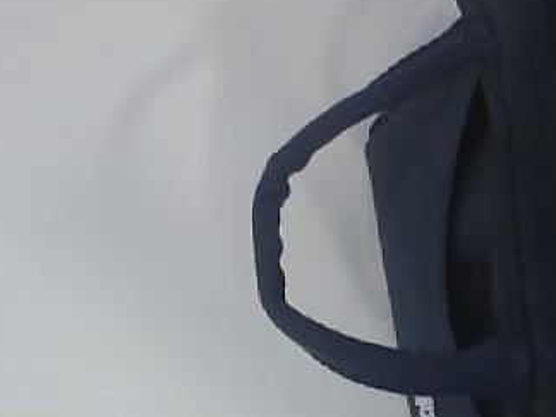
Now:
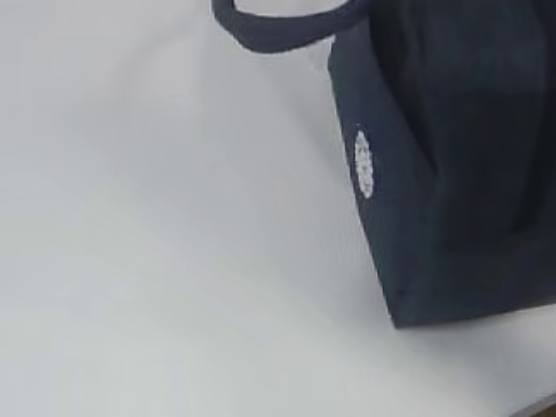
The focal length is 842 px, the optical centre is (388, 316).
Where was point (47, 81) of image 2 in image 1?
[20, 159]
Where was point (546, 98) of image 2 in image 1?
out of view
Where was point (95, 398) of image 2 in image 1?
out of view
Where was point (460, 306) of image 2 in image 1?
out of view
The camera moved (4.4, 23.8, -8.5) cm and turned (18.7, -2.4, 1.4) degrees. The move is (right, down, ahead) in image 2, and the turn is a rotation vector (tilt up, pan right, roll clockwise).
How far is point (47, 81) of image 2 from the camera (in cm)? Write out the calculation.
Same point in image 1: (20, 159)
Lens distortion: small
Corrected for the turn = (20, 159) rotated by (-18.7, 2.4, -1.4) degrees = (63, 445)
Parallax in y = 445 - 81 = 364 px
Pixels from centre = 445 - 316 = 129 px
Depth = (focal length * move down - pixels from centre * move ahead) / parallax = (842 * 23.8 - 129 * (-8.5)) / 364 = (20039.6 - (-1096.5)) / 364 = 21136.1 / 364 = 58.1 cm
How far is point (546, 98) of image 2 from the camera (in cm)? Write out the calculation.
Same point in image 1: out of view, so can't triangulate
Depth: about 33.4 cm
